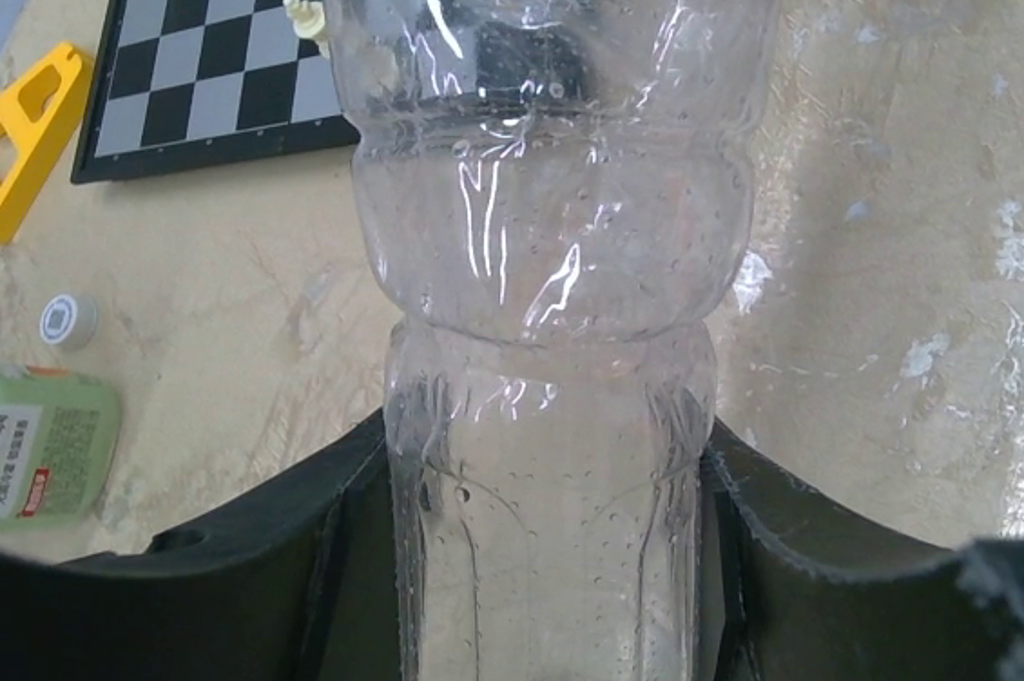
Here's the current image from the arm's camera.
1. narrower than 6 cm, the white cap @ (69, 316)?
yes
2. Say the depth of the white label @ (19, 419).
33 cm
